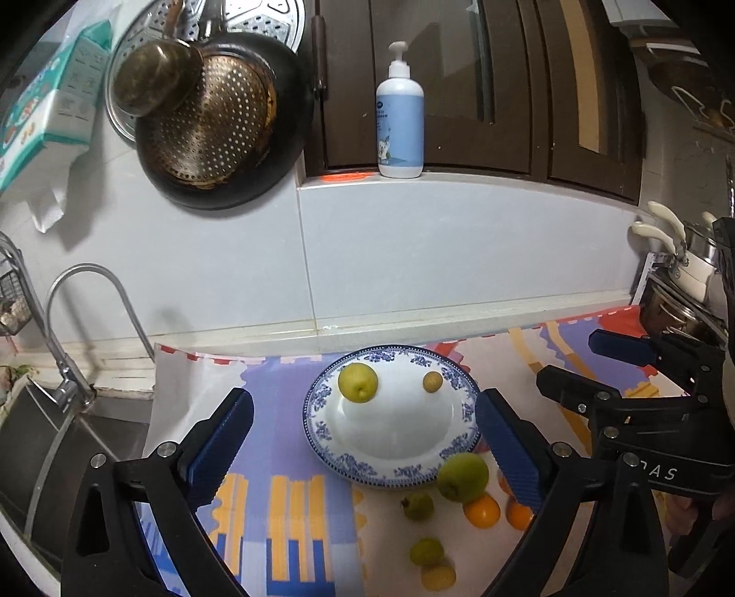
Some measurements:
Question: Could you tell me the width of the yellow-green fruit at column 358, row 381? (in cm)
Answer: 4.9 cm

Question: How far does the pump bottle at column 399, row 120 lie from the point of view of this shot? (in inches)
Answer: 10.9 in

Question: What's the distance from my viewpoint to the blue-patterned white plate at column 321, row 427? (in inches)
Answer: 12.0 in

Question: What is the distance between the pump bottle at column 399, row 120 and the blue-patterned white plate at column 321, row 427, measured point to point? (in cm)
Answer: 37.3 cm

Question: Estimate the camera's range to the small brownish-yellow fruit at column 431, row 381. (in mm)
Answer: 346 mm

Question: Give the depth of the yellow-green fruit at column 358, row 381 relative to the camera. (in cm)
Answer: 32.6 cm

